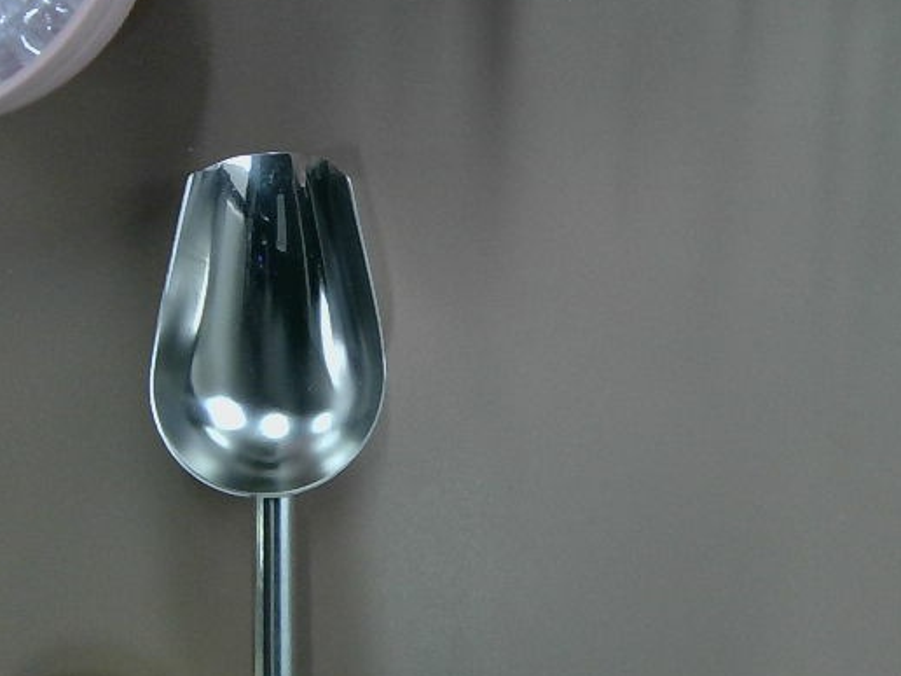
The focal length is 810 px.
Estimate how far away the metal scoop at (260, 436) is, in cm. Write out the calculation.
Physical size ~ 8.3 cm
Opposite edges: (156, 419), (357, 452)
Apparent size = sqrt((357 - 156)**2 + (452 - 419)**2) = 204 px
Depth = focal length * physical size / apparent size = 810 * 8.3 / 204 = 33.0 cm
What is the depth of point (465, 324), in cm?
37.3
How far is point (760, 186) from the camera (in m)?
0.369
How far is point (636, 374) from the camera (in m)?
0.376
